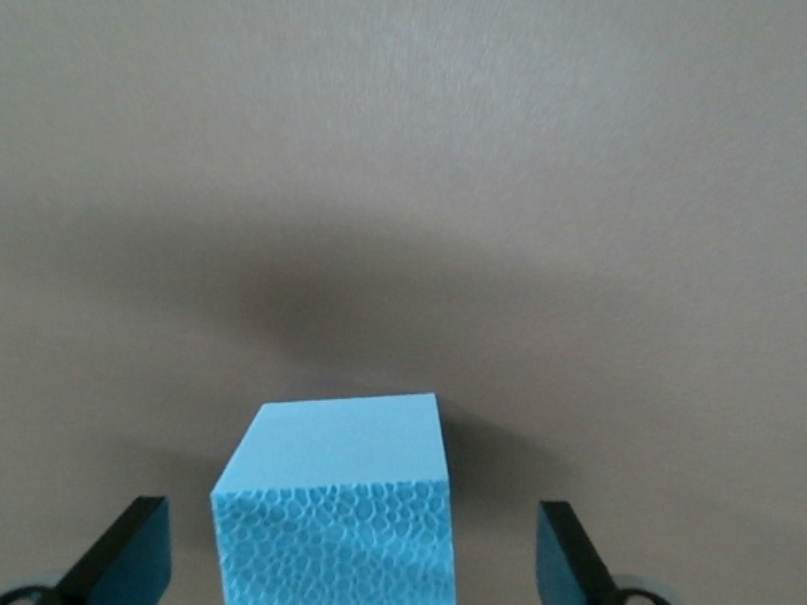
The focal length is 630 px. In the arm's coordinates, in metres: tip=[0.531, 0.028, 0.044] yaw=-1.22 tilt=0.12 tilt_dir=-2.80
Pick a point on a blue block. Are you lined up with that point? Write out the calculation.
Blue block: at (331, 499)
Where the gripper would land: (355, 513)
Error right in the image ≈ -0.004 m
Error up in the image ≈ 0.016 m
Image right, in the arm's axes = (cos(yaw), sin(yaw)) = (cos(-1.22), sin(-1.22)) = (0.344, -0.939)
Image up, in the arm's axes = (-sin(yaw), cos(yaw)) = (0.939, 0.344)
Move = error right * image right + error up * image up = -0.004 * (0.344, -0.939) + 0.016 * (0.939, 0.344) = (0.014, 0.009) m
Target = tip + move = (0.531, 0.028) + (0.014, 0.009) = (0.545, 0.037) m
Distance to move = sqrt(0.014^2 + 0.009^2) = 0.017 m
Lined up (within 0.02 m)? 0.017 < 0.02, so yes
